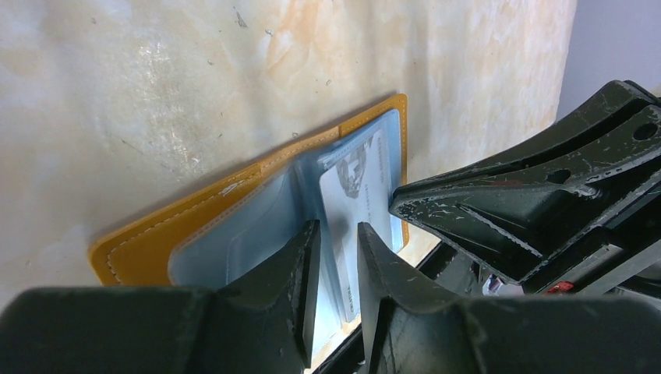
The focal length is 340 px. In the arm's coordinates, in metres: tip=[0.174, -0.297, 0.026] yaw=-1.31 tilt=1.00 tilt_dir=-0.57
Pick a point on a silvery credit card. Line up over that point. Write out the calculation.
Silvery credit card: at (354, 183)
Where the gripper would land: (330, 229)
Gap right in the picture ≈ 0.016 m
Gap up in the picture ≈ 0.018 m
Picture right, in the arm's axes = (cos(yaw), sin(yaw)) = (cos(-1.31), sin(-1.31)) = (0.258, -0.966)
Picture up, in the arm's axes = (-sin(yaw), cos(yaw)) = (0.966, 0.258)
Move = gap right × picture right + gap up × picture up = 0.016 × (0.258, -0.966) + 0.018 × (0.966, 0.258) = (0.022, -0.011) m
New position = tip + move = (0.174, -0.297) + (0.022, -0.011) = (0.196, -0.308) m
Distance to move = √(0.022² + (-0.011)²) = 0.025 m
Lined up before moving (within 0.02 m)? 0.025 ≥ 0.02, so no
